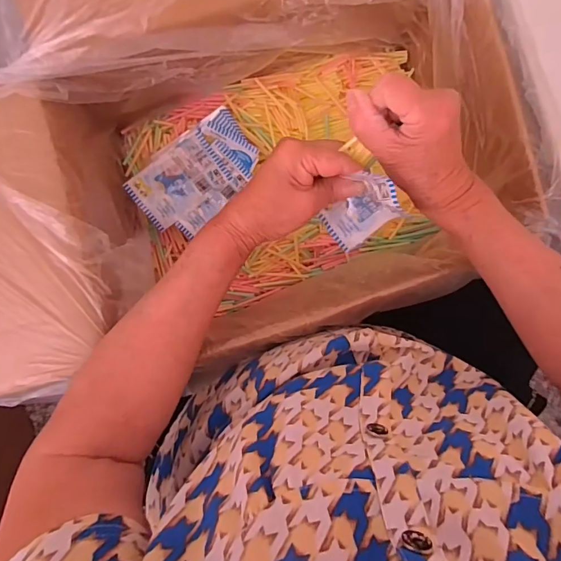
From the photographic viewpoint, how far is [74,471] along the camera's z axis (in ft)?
0.91

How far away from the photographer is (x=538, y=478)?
236mm

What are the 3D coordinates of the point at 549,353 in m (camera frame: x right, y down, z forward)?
(0.201, 0.053, 0.315)

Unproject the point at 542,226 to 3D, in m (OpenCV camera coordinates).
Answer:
(0.238, -0.051, 0.374)

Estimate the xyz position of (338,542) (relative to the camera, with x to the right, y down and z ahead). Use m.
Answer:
(0.029, 0.129, 0.220)

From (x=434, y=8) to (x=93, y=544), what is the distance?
473mm

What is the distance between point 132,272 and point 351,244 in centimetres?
20.0

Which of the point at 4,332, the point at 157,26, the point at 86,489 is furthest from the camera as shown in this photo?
the point at 4,332

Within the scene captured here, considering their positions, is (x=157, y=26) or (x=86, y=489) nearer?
(x=86, y=489)

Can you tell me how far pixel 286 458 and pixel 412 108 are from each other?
0.24 metres

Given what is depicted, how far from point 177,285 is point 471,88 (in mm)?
332

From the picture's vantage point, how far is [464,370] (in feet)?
1.18

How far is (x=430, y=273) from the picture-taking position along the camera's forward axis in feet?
1.22

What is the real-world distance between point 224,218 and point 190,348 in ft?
0.34

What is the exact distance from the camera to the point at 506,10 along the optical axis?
351 millimetres

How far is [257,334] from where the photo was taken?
0.37 meters

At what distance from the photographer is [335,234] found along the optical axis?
385 mm

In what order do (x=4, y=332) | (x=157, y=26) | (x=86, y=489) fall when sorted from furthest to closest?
1. (x=4, y=332)
2. (x=157, y=26)
3. (x=86, y=489)

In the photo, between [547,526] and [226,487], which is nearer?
[547,526]

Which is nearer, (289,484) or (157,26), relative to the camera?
(289,484)

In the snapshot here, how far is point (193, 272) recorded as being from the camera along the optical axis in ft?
1.07

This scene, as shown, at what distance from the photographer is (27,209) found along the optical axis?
0.32m

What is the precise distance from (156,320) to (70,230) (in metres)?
0.10
